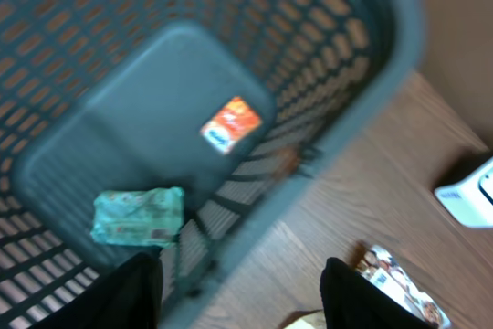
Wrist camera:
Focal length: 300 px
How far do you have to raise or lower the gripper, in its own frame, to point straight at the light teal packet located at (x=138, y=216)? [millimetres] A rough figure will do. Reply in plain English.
Move the gripper 156 millimetres down.
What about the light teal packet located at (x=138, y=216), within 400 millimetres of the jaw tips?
yes
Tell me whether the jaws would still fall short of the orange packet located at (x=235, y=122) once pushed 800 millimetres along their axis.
no
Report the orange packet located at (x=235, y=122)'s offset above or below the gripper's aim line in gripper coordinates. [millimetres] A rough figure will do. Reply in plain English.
Move 59 millimetres down.
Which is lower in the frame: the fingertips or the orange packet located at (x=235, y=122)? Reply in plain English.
The fingertips are lower in the frame.
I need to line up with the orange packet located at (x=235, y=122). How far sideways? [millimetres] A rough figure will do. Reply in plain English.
Should be 7 millimetres left.
